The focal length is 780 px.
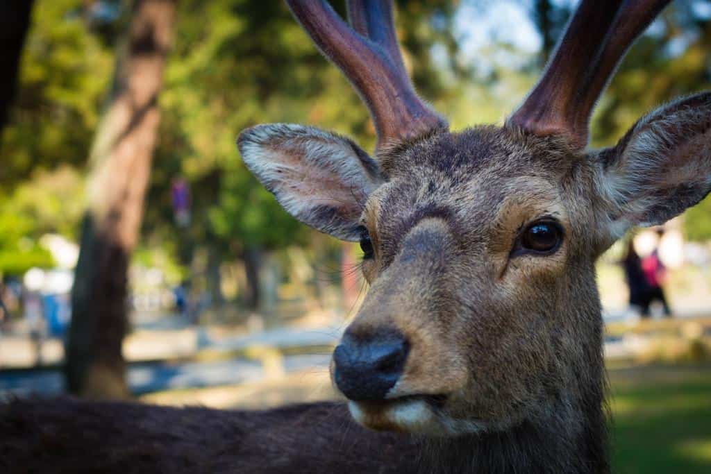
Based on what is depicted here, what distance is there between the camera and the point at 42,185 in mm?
30562

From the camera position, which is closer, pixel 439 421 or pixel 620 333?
pixel 439 421

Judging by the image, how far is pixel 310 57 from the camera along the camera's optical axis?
23.0 m

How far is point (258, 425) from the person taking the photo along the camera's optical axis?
381cm

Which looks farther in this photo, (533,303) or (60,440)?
(60,440)

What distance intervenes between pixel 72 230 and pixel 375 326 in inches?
1480

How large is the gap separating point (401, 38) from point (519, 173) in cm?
1815

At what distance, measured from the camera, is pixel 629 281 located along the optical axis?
16.0 m

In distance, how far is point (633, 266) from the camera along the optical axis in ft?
51.9

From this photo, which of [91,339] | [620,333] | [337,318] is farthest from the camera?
[337,318]

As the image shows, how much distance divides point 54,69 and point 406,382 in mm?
22047

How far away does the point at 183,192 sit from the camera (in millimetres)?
19219

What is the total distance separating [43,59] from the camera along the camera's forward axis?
73.0 ft

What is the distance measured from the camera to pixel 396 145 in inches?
147

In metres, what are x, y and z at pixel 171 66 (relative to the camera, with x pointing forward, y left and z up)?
(27.25, 6.39, 5.94)

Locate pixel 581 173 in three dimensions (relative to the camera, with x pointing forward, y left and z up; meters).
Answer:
(3.51, -1.01, 0.29)

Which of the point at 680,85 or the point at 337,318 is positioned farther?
the point at 337,318

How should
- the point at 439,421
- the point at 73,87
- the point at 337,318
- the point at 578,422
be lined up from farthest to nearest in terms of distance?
the point at 337,318
the point at 73,87
the point at 578,422
the point at 439,421

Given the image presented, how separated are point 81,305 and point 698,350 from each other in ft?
36.8

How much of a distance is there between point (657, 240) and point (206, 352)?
935 cm

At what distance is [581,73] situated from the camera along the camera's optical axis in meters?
3.46

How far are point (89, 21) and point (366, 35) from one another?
2674 centimetres

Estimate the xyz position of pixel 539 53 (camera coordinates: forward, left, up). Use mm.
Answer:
(12312, -2886, 2881)
